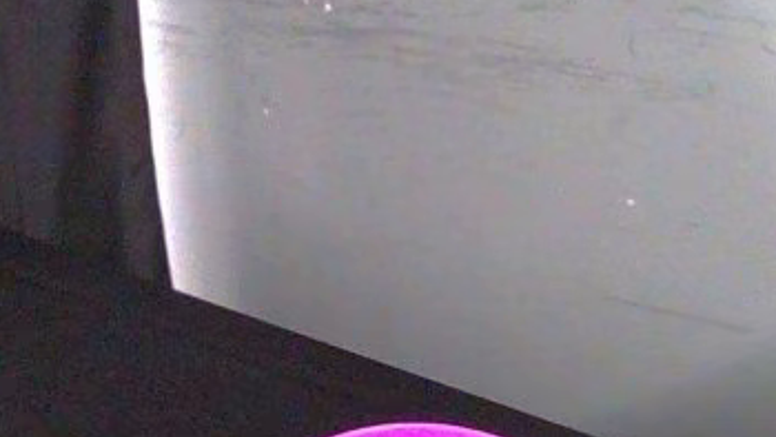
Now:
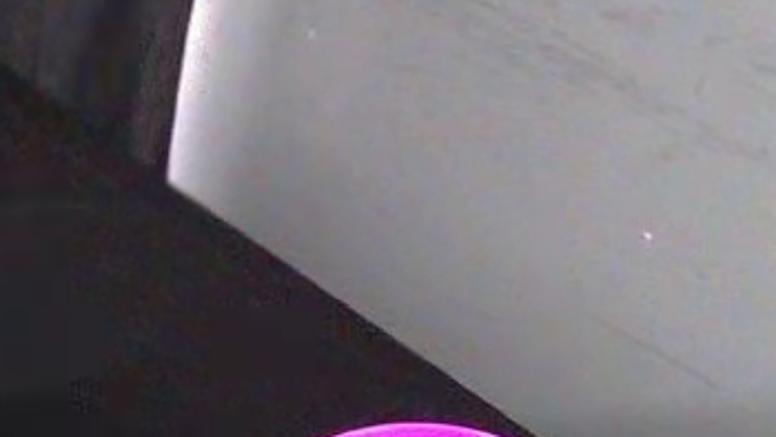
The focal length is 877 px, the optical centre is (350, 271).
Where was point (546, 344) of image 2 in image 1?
[568, 338]
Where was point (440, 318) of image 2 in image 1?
[461, 343]
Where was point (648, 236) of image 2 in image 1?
[629, 202]
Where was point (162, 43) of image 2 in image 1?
[131, 160]
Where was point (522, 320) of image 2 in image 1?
[538, 321]
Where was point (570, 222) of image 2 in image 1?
[553, 213]
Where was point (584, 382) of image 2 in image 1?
[616, 364]
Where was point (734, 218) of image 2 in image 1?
[704, 160]
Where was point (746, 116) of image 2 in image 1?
[682, 60]
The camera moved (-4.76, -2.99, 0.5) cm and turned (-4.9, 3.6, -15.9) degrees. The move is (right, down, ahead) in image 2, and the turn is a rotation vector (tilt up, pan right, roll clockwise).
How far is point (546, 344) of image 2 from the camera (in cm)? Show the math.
In image 1: (568, 338)
Lens distortion: small
Corrected for the turn = (568, 338) rotated by (4.9, -3.6, 15.9) degrees = (494, 312)
Parallax in x = 494 - 546 = -52 px
Pixels from centre = 494 - 350 = 144 px
Depth = (focal length * move right - pixels from centre * move ahead) / parallax = (877 * (-4.76) - 144 * 0.5) / (-52) = (-4174.52 - 72) / (-52) = -4246.52 / (-52) = 81.7 cm
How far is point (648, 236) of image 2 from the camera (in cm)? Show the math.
In image 1: (629, 202)
Lens distortion: small
Corrected for the turn = (629, 202) rotated by (4.9, -3.6, 15.9) degrees = (590, 200)
Parallax in x = 590 - 648 = -58 px
Pixels from centre = 590 - 350 = 240 px
Depth = (focal length * move right - pixels from centre * move ahead) / parallax = (877 * (-4.76) - 240 * 0.5) / (-58) = (-4174.52 - 120) / (-58) = -4294.52 / (-58) = 74.0 cm
